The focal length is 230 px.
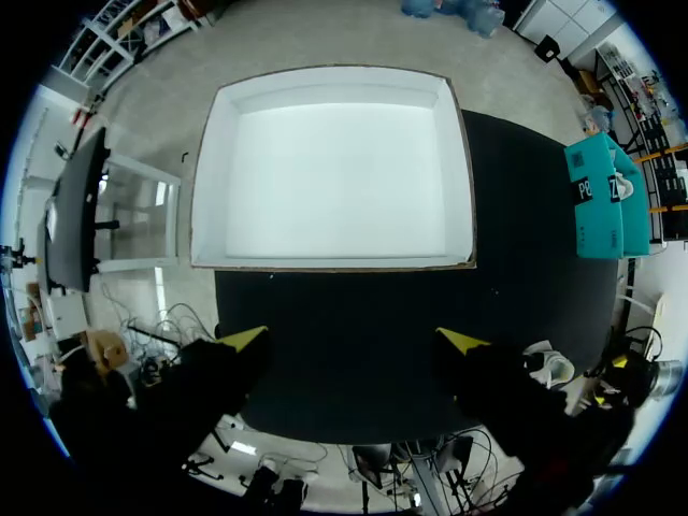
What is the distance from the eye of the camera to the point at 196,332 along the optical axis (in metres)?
1.19

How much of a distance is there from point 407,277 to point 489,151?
299 millimetres

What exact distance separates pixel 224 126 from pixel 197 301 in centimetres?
126.8

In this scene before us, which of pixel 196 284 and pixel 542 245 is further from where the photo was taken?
pixel 196 284

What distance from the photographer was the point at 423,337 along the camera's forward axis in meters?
0.36

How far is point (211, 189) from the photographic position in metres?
0.29

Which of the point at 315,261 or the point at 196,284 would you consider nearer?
the point at 315,261

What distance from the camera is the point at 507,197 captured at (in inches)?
13.70

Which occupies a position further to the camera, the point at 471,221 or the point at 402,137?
the point at 402,137

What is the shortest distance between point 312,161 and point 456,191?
23.2 centimetres

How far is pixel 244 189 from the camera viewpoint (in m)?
0.35

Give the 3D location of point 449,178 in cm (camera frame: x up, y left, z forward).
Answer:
(11.5, -15.7, 31.4)

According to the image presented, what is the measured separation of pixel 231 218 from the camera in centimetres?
35.6

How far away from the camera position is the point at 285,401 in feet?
1.20

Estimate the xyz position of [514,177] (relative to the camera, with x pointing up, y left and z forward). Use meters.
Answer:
(0.151, -0.332, 0.347)

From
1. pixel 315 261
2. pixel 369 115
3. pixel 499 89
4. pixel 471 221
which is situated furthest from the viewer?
pixel 499 89

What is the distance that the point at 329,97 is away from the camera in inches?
12.96

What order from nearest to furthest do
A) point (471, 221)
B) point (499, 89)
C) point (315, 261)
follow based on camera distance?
point (471, 221) → point (315, 261) → point (499, 89)

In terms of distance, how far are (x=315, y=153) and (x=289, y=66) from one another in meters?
1.38

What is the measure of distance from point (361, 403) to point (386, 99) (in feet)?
1.84

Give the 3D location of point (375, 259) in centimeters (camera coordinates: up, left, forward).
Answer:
(-0.9, -4.1, 34.1)

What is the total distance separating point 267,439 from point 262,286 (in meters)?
1.60

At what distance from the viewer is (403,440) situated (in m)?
0.36
